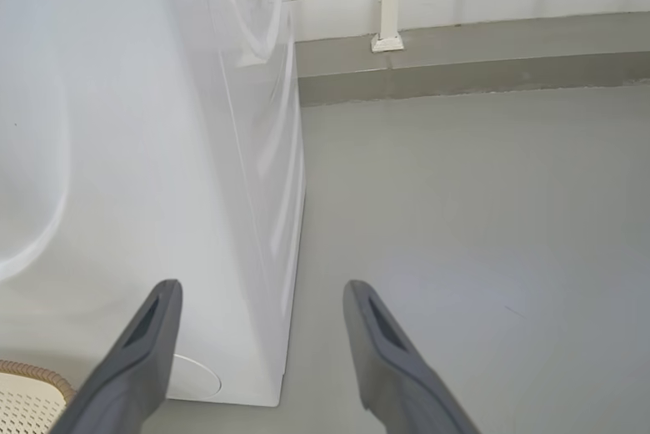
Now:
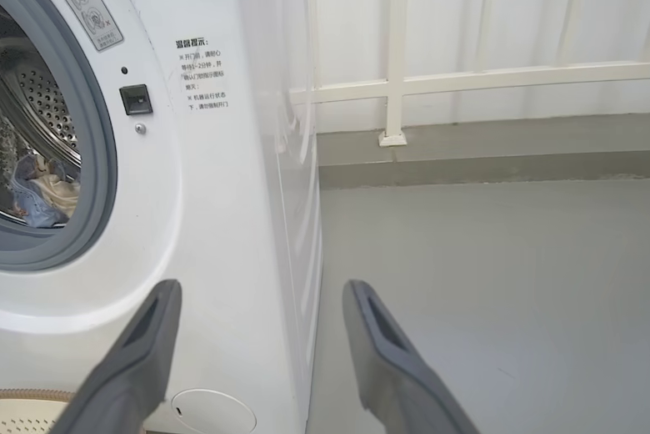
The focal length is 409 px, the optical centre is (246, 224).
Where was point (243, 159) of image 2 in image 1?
[144, 10]
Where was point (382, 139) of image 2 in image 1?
[376, 43]
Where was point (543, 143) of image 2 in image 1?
[560, 43]
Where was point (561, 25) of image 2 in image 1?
out of view
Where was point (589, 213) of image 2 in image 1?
[610, 123]
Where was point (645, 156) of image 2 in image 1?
out of view
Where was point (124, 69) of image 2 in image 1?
out of view
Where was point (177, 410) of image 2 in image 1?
hidden
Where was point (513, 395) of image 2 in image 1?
[525, 336]
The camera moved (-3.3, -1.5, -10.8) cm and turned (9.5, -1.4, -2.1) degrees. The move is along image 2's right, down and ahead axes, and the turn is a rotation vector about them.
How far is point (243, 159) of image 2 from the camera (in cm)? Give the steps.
Same point in image 1: (144, 10)
Lens distortion: small
Without the rotation = (144, 10) rotated by (-9.5, 1.4, 2.1) degrees = (167, 88)
Parallax in x = 167 − 243 = -76 px
Pixels from centre = 167 − 246 = -79 px
Depth = (focal length × move right − pixels from centre × move ahead) / parallax = (409 × (-3.3) − (-79) × (-10.8)) / (-76) = (-1349.7 − 853.2) / (-76) = -2202.9 / (-76) = 29.0 cm
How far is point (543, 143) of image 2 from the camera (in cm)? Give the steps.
Same point in image 1: (560, 43)
Lens distortion: too large to triangulate
Depth ≈ 93.8 cm
